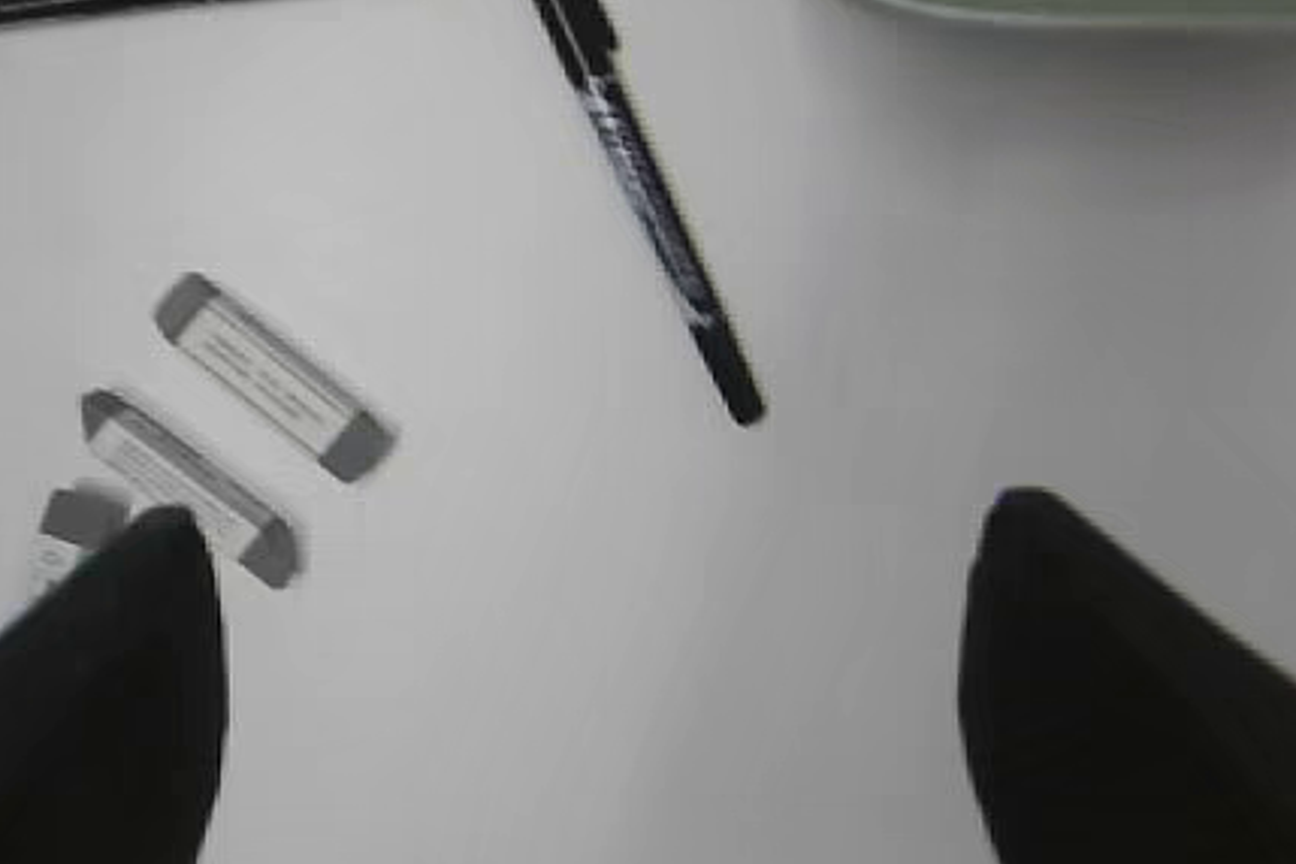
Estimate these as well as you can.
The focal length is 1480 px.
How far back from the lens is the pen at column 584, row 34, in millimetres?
about 349 mm
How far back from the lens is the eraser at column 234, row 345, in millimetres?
about 355 mm
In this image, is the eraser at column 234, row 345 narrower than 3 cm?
yes
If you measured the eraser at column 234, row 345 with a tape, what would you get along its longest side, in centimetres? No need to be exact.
about 7 cm
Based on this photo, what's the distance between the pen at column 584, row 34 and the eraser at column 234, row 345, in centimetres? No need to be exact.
about 11 cm
